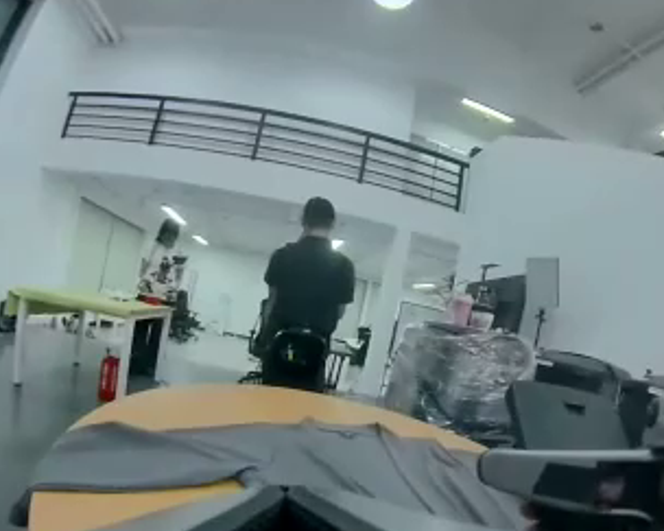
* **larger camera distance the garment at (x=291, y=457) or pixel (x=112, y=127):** pixel (x=112, y=127)
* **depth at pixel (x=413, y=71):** 16.6 feet
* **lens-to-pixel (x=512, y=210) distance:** 11.8 feet
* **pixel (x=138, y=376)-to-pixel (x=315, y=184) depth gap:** 5.7 feet
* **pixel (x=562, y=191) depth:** 9.5 feet
